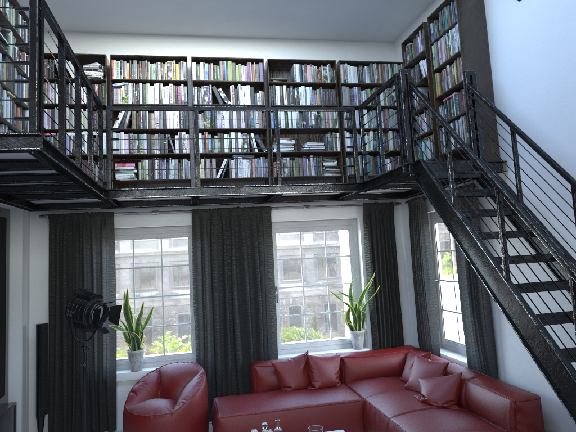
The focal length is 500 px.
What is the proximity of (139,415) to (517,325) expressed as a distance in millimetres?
3488

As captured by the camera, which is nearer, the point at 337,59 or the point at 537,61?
the point at 537,61

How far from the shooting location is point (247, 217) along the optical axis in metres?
5.90

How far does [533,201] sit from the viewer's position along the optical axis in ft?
13.4

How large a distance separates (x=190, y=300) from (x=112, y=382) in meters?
1.19

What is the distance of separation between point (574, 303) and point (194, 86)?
15.3 ft

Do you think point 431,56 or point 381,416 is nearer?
point 381,416

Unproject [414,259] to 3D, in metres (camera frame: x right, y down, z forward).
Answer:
(1.52, 0.77, 6.00)

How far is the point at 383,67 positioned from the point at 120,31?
10.6 ft

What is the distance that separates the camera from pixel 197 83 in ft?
19.2

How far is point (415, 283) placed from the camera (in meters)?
5.97

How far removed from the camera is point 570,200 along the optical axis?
3.70m

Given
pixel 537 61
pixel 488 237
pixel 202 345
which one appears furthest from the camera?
pixel 202 345

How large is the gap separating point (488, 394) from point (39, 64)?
4111 millimetres

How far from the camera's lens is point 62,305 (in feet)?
17.7

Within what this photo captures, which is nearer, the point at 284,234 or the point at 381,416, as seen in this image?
the point at 381,416

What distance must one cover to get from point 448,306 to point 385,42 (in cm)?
348

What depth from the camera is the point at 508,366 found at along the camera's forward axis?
4472 mm

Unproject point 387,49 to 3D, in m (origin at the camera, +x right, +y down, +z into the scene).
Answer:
(1.32, -1.95, 6.64)

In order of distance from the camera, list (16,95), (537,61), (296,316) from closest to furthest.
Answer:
1. (537,61)
2. (16,95)
3. (296,316)

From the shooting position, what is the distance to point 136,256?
19.1ft

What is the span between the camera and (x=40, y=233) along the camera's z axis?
5.52m

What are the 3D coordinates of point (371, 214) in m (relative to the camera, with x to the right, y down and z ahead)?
(1.04, 0.22, 6.19)
